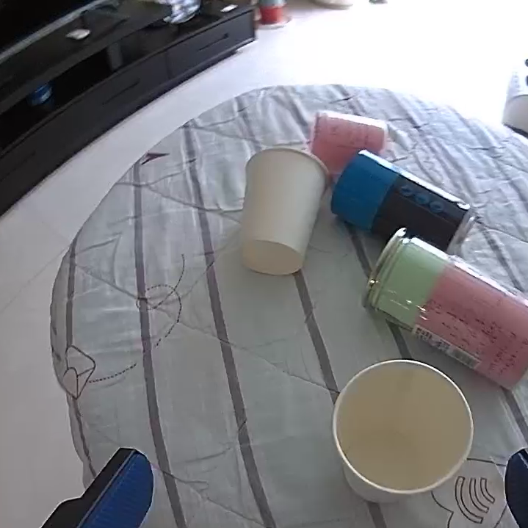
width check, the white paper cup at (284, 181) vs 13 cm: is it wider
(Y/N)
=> N
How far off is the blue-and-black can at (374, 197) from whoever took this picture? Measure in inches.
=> 13.9 in
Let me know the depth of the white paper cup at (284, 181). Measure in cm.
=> 34.1 cm
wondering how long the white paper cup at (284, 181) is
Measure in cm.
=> 10.4 cm
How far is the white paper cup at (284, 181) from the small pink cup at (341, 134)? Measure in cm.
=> 8.7 cm
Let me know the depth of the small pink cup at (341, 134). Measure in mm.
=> 384 mm
